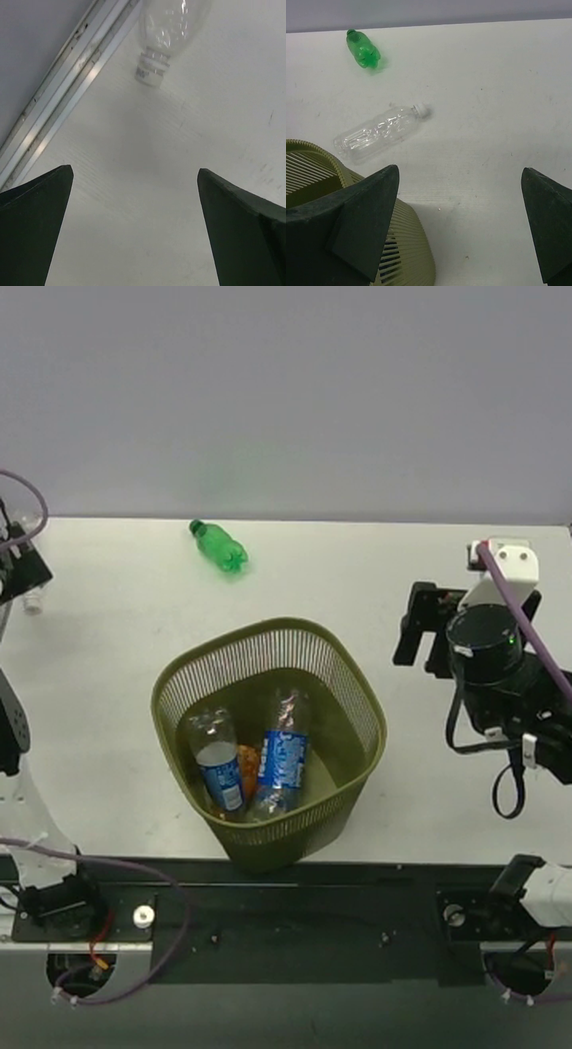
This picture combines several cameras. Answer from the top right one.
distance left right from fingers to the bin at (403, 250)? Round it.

For the bin at (403, 250): 7 centimetres to the left.

